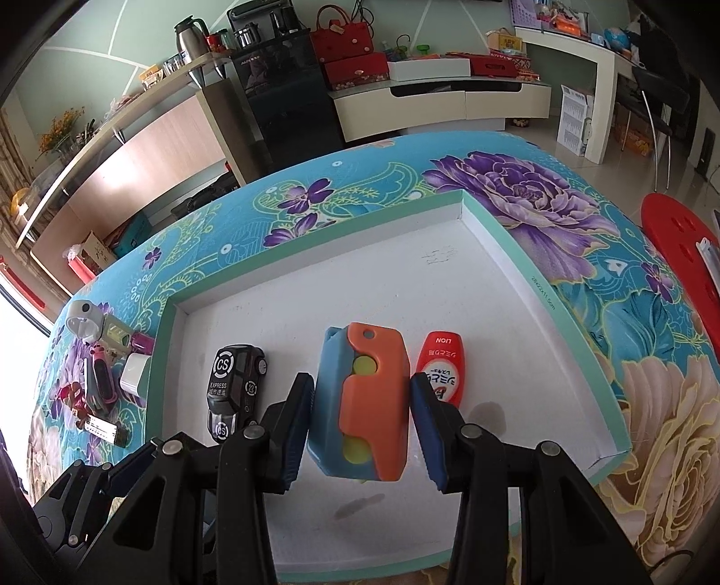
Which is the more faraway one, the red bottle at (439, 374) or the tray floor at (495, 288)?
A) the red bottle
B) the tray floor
B
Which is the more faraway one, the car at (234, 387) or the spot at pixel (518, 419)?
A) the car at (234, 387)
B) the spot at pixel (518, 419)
A
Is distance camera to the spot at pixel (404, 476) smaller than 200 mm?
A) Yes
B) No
A
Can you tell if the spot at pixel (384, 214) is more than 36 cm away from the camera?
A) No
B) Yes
A
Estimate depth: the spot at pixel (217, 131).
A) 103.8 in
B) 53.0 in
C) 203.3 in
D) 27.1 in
D
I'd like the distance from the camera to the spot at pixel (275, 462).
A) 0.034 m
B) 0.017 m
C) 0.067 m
C
